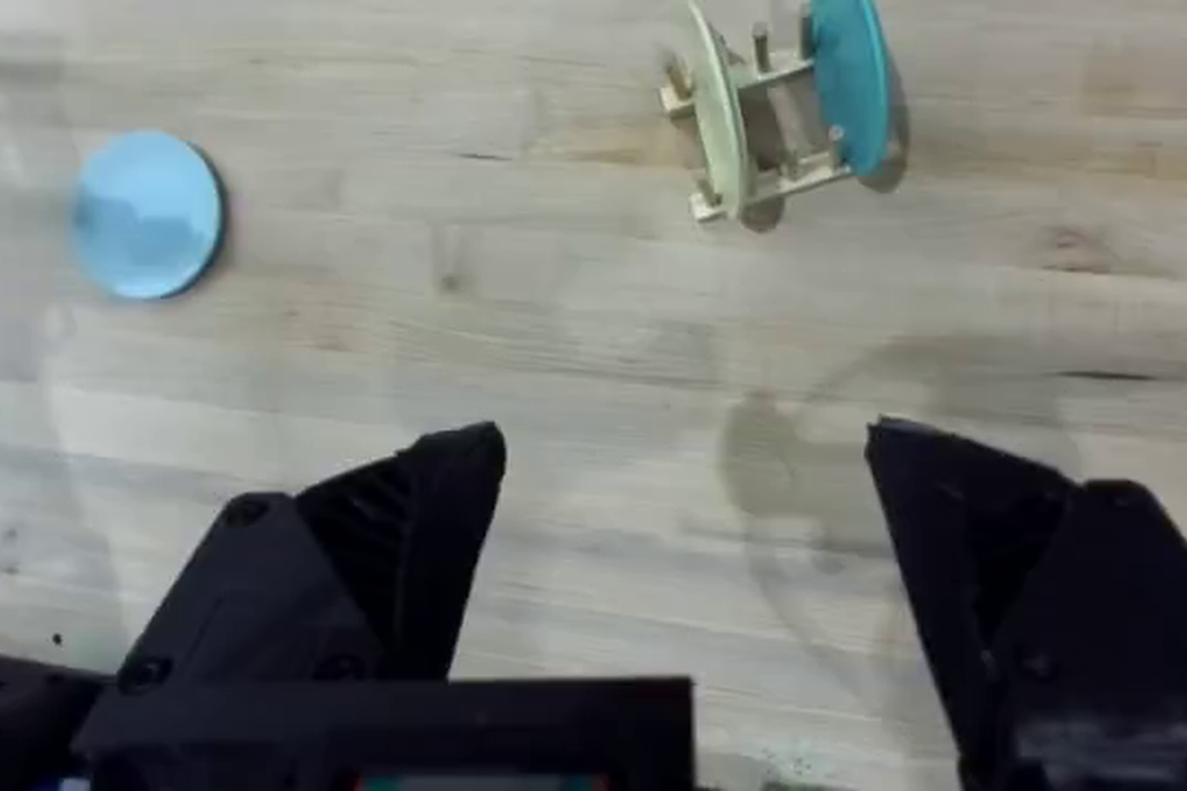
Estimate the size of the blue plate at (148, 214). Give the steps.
True size ≈ 11.4 cm
Edges: (148, 132), (148, 297)
Size in the image = 297 - 132 = 165 px
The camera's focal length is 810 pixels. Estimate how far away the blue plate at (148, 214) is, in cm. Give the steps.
Depth = focal length · true size / size in the image = 810 · 11.4 / 165 = 56.0 cm
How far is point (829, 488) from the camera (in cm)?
48.5
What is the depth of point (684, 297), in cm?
50.0
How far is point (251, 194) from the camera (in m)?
0.548
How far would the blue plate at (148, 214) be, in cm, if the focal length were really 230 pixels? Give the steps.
Depth = focal length · true size / size in the image = 230 · 11.4 / 165 = 15.9 cm
